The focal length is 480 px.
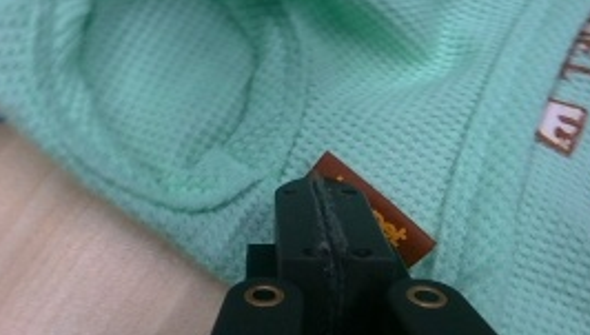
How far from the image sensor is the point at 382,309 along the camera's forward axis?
0.237ft

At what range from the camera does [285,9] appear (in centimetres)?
13.1

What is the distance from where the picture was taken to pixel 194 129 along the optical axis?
4.76 inches

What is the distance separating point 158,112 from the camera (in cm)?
12.1

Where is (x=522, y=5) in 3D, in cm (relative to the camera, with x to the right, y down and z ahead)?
(6.6, -4.7, 14.4)

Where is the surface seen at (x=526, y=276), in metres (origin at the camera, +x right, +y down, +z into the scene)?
(0.051, 0.024, 0.108)

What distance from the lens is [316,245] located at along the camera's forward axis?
78mm

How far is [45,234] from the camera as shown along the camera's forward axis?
4.43 inches

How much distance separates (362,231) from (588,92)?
89 mm

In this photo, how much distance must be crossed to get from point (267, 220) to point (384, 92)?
5.4cm

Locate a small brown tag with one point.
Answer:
(380, 214)

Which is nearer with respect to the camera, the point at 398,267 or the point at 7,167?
the point at 398,267

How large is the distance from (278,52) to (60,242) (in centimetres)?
7.3

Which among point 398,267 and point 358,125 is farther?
point 358,125

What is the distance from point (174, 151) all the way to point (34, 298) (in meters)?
0.047

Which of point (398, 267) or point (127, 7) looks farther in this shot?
point (127, 7)

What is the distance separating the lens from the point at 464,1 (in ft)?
0.468

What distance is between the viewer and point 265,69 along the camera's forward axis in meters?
0.128
